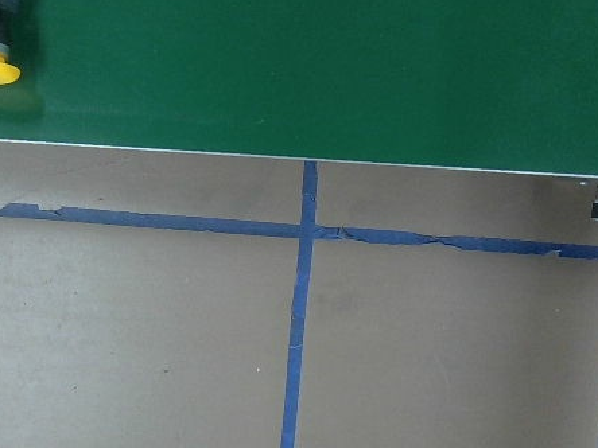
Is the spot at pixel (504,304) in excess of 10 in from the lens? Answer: Yes
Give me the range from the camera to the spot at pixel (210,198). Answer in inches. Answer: Somewhere near 17.3 in.
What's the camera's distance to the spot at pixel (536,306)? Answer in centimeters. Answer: The depth is 46.5 cm.
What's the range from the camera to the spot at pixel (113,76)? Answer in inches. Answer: Its depth is about 14.1 in.
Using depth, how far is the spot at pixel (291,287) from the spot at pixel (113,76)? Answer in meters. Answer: About 0.189 m, straight-line.
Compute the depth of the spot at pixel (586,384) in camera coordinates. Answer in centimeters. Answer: 47.3 cm from the camera.
